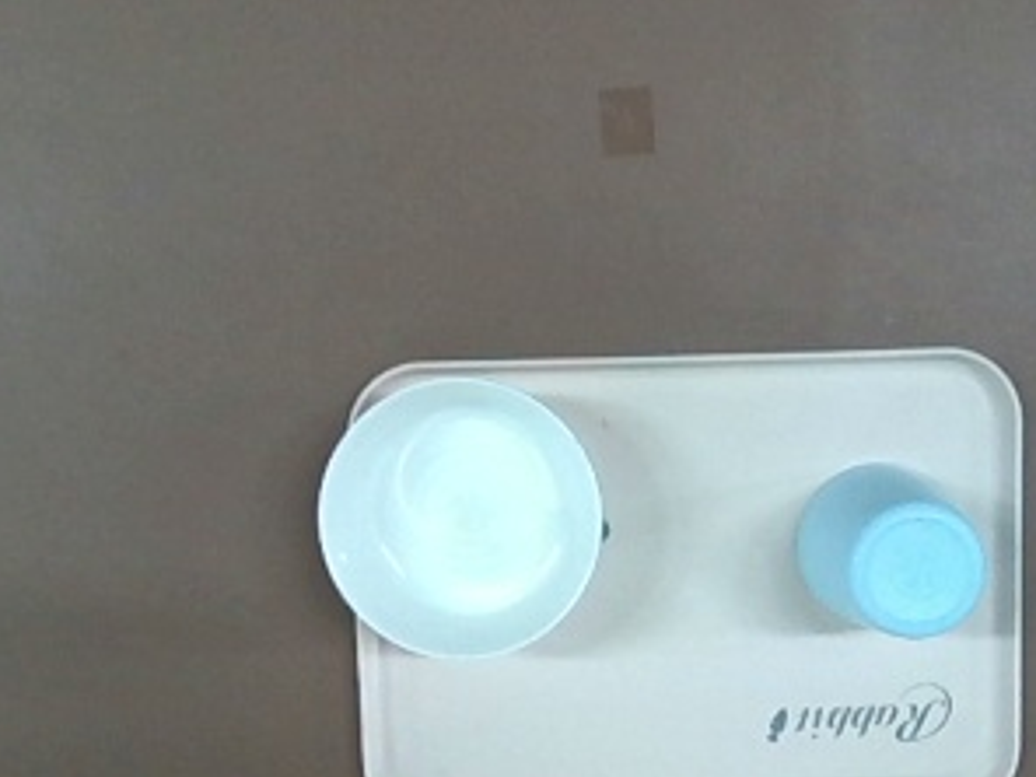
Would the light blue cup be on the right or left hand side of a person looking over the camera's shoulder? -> Right.
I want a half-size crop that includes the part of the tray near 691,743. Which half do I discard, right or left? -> Left.
